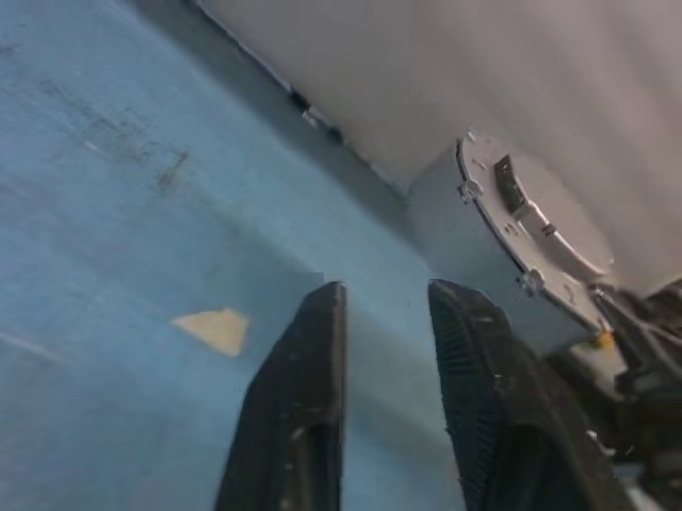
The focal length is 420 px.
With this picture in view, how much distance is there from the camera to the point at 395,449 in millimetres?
199

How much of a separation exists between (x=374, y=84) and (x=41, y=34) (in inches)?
16.10

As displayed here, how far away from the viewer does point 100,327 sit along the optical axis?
0.13 metres

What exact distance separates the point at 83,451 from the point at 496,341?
0.10 m

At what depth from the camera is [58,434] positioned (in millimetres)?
100

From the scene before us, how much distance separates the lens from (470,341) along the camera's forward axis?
0.07 metres

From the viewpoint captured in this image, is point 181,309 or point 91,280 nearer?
point 91,280

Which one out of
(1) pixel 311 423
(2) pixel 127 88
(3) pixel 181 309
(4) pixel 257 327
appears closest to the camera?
(1) pixel 311 423

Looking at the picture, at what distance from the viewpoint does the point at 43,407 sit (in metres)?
0.10

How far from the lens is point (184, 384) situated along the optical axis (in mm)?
137

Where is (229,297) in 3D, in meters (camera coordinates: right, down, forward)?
(-0.049, 0.017, 0.187)

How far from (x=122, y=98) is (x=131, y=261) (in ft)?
0.42

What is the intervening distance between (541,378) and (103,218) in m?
0.16

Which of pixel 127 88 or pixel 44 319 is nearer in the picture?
pixel 44 319

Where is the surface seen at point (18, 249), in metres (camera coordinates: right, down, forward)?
(-0.097, -0.003, 0.125)

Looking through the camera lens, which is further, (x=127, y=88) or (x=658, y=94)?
(x=658, y=94)

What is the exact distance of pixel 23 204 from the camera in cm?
13.7

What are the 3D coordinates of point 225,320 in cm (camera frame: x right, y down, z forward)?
(-4.7, 2.5, 17.4)

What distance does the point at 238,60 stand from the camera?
19.68 inches

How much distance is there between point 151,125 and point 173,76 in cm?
9.8

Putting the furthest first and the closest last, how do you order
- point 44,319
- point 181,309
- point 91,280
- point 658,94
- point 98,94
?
point 658,94
point 98,94
point 181,309
point 91,280
point 44,319

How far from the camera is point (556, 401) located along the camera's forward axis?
0.06 meters

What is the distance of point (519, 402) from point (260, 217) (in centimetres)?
22.1
